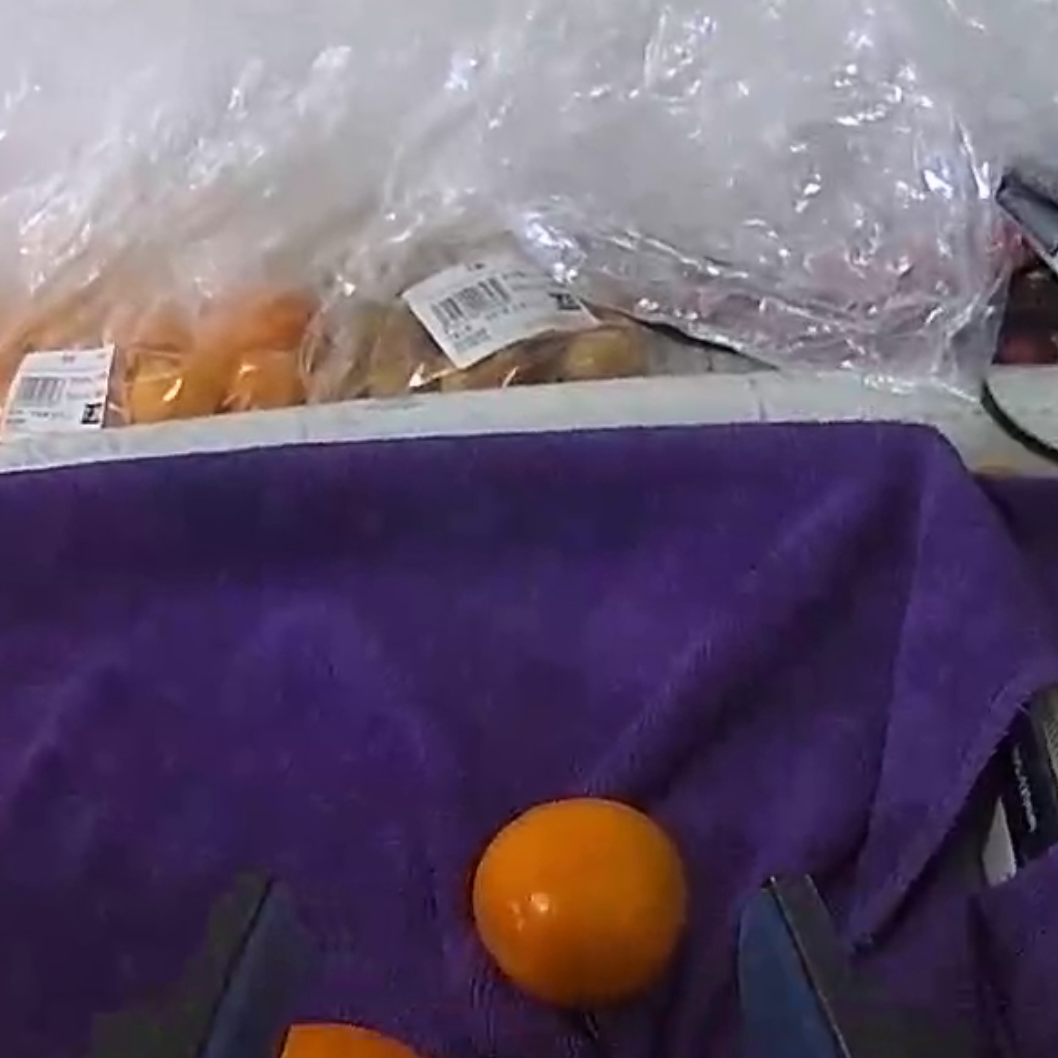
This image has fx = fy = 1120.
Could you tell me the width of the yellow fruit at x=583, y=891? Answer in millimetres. 33 millimetres
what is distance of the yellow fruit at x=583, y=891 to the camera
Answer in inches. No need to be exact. 6 inches
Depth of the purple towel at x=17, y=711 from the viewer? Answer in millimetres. 261 millimetres
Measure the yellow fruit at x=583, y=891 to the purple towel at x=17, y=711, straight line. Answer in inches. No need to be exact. 7 inches
